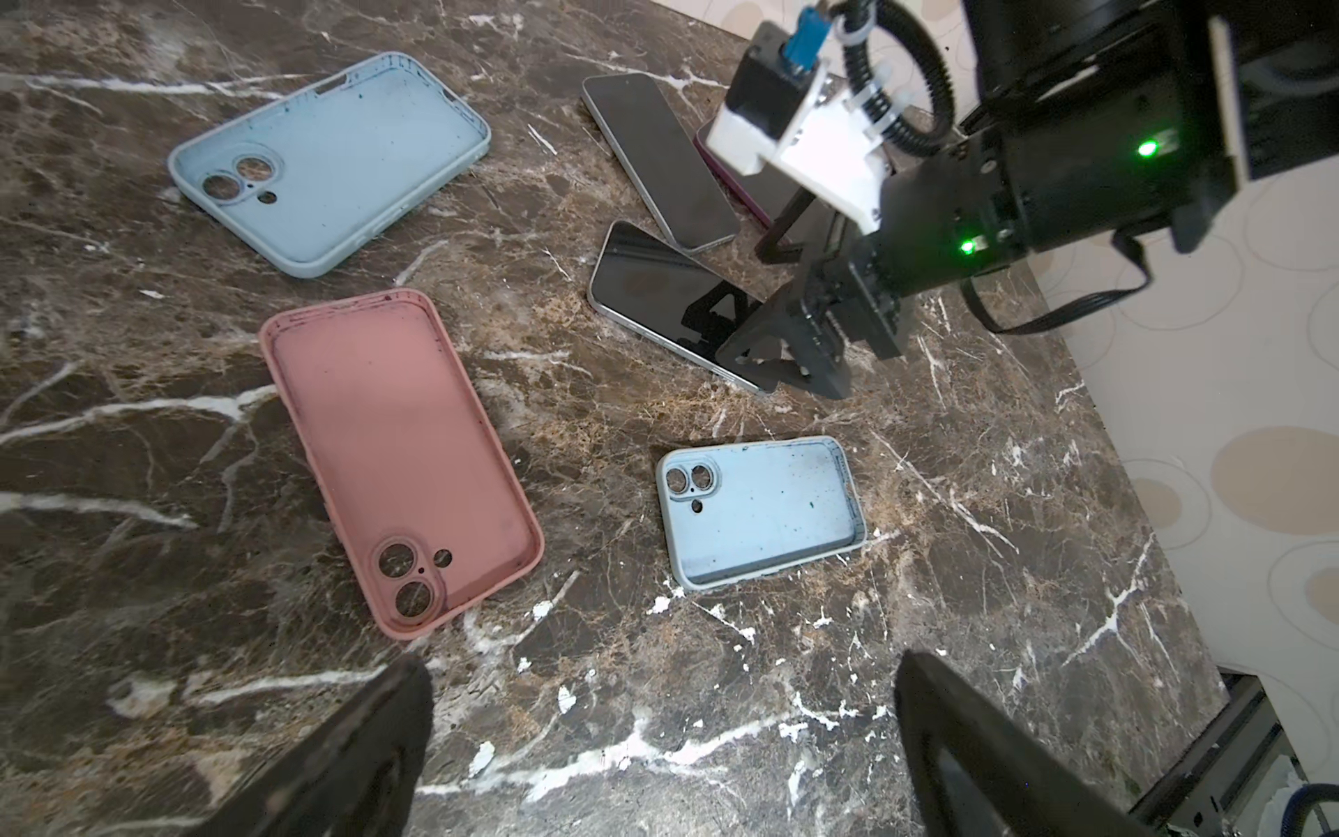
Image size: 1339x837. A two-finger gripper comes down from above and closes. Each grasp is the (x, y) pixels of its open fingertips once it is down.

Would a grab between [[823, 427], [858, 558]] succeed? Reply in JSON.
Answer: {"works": false, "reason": "off_balance"}

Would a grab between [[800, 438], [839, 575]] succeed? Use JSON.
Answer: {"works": false, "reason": "slips"}

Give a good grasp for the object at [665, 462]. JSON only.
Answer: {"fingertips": [[741, 435], [778, 584]]}

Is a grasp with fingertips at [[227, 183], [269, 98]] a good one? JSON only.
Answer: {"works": false, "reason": "slips"}

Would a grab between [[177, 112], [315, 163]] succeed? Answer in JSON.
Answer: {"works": true}

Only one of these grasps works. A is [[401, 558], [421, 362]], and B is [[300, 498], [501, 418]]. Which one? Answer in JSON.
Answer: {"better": "B", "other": "misses"}

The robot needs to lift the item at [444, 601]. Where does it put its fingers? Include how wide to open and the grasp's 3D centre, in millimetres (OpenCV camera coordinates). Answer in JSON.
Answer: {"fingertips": [[297, 492], [499, 412]], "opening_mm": 90, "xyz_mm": [-121, 13, 223]}

